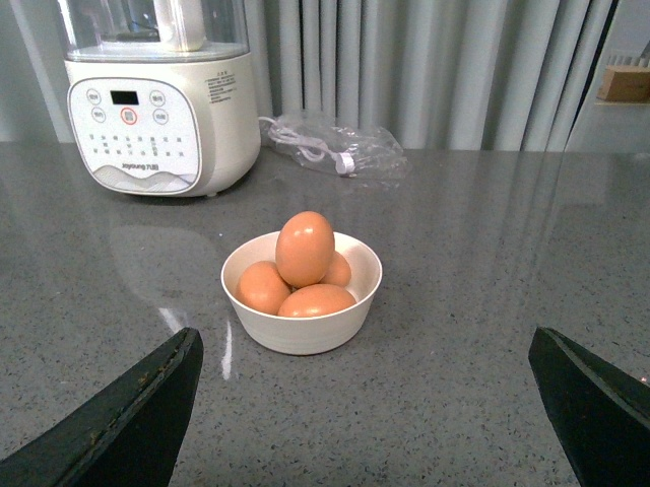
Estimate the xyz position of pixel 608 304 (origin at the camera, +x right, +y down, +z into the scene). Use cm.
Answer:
(24.0, 4.8, 34.0)

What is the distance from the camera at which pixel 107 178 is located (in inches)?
19.05

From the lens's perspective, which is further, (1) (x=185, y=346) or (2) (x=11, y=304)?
(2) (x=11, y=304)

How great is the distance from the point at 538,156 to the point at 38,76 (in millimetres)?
881

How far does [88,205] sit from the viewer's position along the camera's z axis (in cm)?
51.3

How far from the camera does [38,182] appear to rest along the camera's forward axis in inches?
23.09

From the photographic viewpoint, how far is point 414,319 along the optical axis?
1.060 feet

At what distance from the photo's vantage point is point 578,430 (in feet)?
0.273

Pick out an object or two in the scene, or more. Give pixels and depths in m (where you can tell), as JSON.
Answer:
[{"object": "white bowl", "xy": [306, 329], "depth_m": 0.262}, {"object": "topmost egg", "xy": [306, 249], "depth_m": 0.282}, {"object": "big white cooker", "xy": [164, 122], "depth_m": 0.440}, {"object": "cable", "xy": [346, 163]}]

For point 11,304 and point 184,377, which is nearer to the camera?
point 184,377

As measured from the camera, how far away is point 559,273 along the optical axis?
381 mm

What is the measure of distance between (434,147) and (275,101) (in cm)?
30.0

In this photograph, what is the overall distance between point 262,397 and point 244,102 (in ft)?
1.260

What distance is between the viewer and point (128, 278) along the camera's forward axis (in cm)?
37.2

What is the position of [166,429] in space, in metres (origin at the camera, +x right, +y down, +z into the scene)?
(-0.033, 0.038, 0.084)

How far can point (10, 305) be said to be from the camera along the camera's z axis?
33.6 centimetres

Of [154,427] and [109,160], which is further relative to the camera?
[109,160]

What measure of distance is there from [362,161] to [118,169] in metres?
0.323
